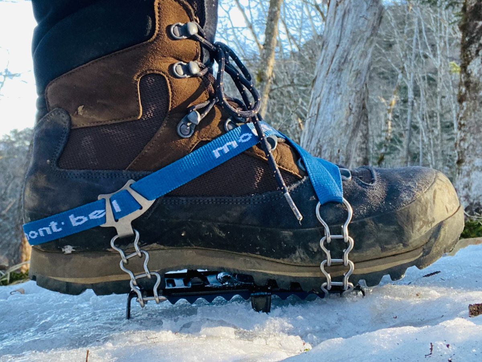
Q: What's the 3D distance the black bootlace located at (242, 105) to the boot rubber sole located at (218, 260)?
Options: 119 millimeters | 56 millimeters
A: 119 millimeters
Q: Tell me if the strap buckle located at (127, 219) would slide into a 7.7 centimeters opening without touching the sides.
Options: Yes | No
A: Yes
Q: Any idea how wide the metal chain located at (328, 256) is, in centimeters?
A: 2.0 centimeters
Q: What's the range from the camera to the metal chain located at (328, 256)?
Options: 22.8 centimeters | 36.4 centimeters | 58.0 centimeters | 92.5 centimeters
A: 36.4 centimeters
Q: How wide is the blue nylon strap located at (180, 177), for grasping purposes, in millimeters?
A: 17 millimeters
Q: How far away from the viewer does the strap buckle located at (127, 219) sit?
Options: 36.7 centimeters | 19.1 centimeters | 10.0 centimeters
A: 36.7 centimeters
